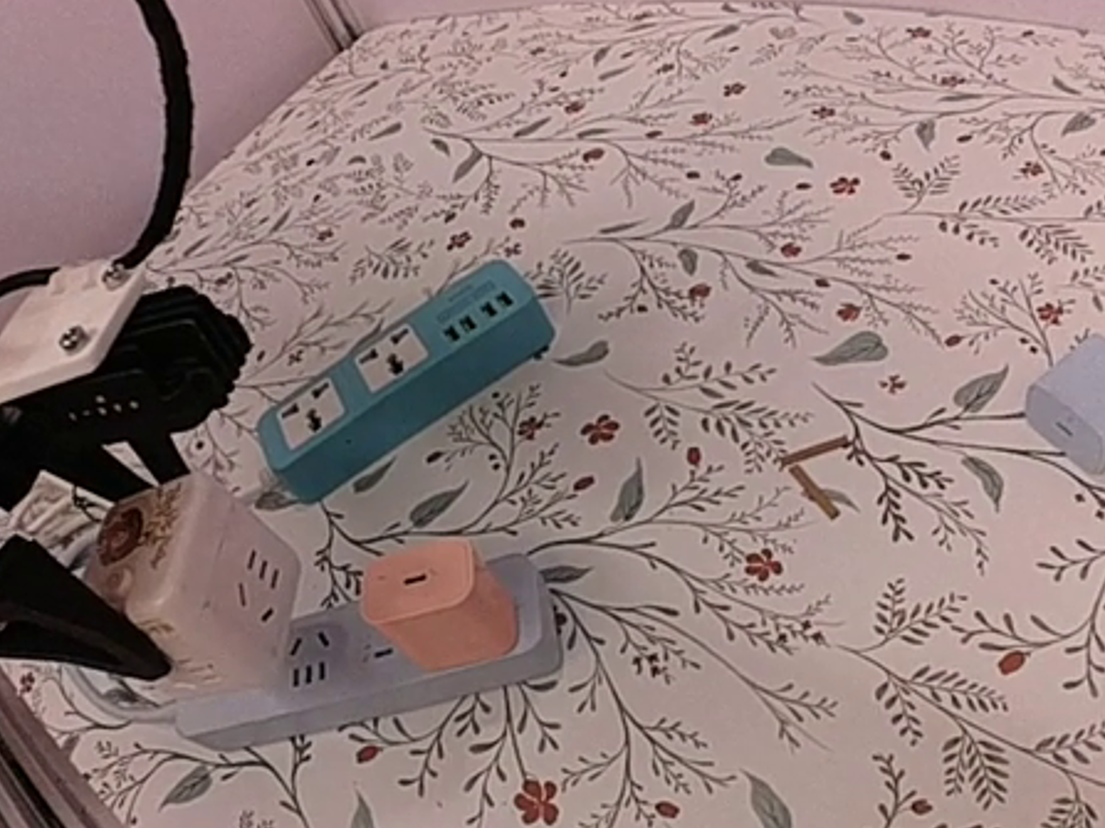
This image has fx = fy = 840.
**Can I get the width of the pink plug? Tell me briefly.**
1.9in, roughly.

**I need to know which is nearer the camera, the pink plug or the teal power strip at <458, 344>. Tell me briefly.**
Should be the pink plug.

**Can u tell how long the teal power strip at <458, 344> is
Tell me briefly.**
Estimated 6.0in.

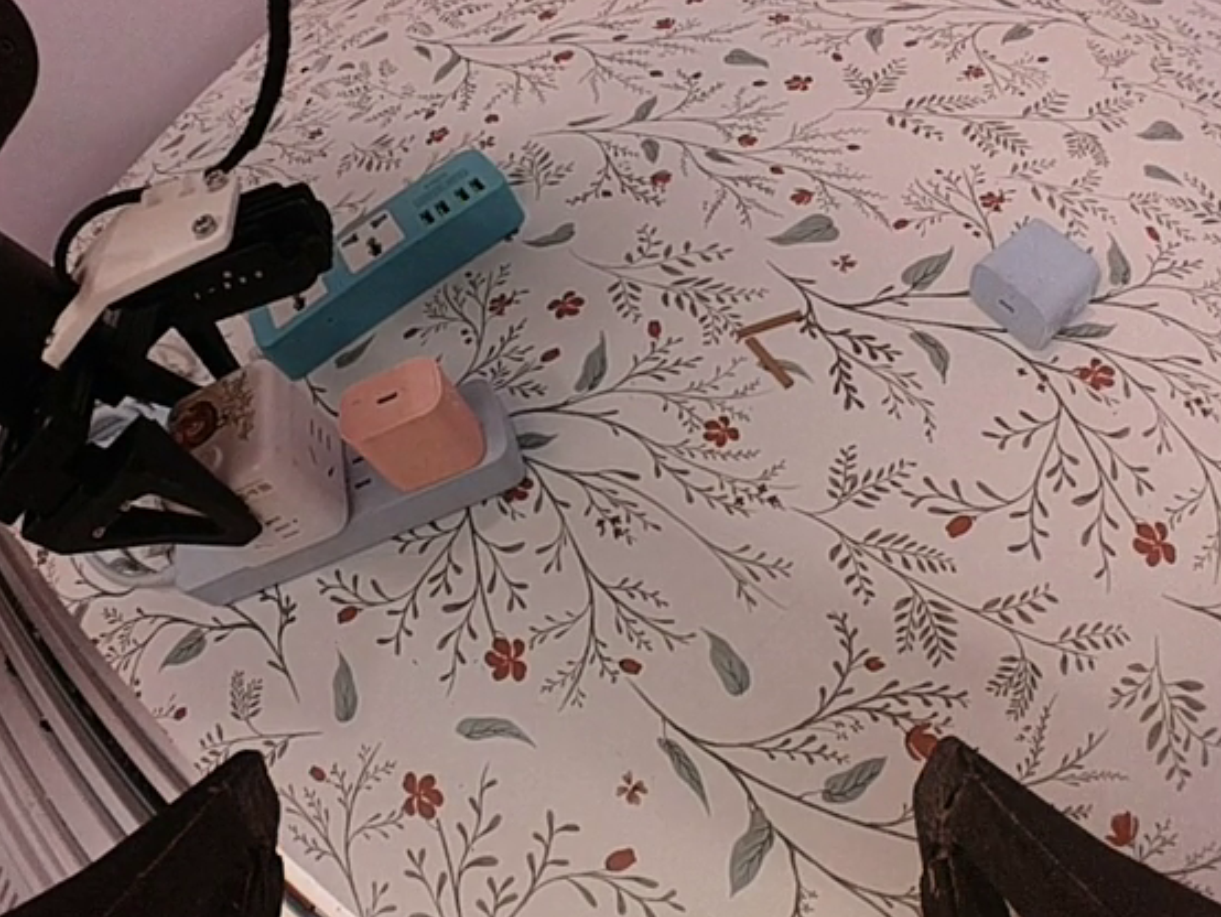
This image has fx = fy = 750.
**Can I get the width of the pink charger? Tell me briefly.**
1.7in, roughly.

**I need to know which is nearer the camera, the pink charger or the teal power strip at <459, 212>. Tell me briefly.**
Should be the pink charger.

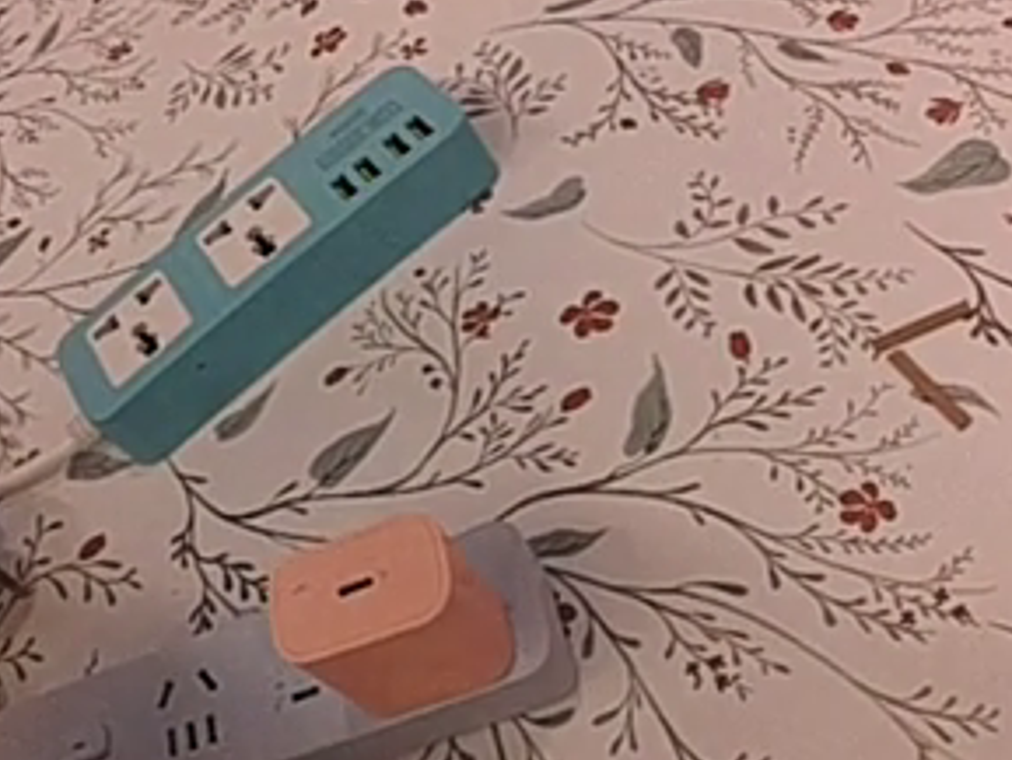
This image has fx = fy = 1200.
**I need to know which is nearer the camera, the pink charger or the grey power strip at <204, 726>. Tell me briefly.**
Should be the pink charger.

